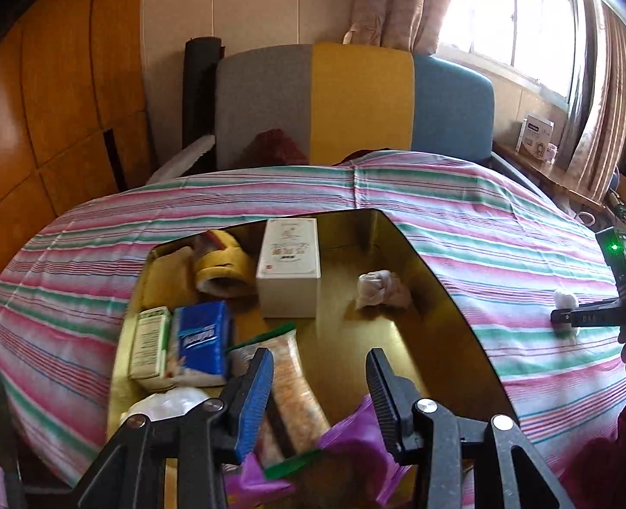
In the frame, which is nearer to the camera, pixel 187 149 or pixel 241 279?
pixel 241 279

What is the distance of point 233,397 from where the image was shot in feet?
0.251

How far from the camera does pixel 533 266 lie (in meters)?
0.325

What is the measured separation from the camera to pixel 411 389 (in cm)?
8.0

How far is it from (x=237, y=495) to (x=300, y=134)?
0.991 m

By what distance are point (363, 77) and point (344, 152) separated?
11.97 inches

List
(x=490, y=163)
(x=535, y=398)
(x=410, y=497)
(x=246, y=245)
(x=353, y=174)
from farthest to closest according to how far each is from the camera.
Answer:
(x=490, y=163)
(x=353, y=174)
(x=246, y=245)
(x=535, y=398)
(x=410, y=497)

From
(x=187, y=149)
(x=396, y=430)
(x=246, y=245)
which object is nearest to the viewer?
(x=396, y=430)

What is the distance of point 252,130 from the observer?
90.8 cm

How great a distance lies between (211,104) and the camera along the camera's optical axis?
91.0cm

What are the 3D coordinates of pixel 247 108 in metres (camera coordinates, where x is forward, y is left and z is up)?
(0.872, 0.245, 0.554)

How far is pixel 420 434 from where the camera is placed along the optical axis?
0.061 meters

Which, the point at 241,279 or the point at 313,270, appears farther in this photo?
the point at 241,279

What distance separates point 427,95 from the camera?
2.610 ft

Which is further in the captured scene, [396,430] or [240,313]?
[240,313]

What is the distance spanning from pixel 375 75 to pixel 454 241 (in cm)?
76.7

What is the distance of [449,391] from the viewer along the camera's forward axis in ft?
0.587

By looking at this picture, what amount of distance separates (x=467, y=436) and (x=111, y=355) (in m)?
0.306

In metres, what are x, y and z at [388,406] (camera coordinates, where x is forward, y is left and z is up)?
(0.073, -0.024, -0.048)

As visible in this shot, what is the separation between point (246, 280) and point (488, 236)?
0.379m

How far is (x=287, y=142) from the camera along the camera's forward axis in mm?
874

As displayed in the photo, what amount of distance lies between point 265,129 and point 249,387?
0.980 metres

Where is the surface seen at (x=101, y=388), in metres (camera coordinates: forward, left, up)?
(0.174, 0.212, -0.123)
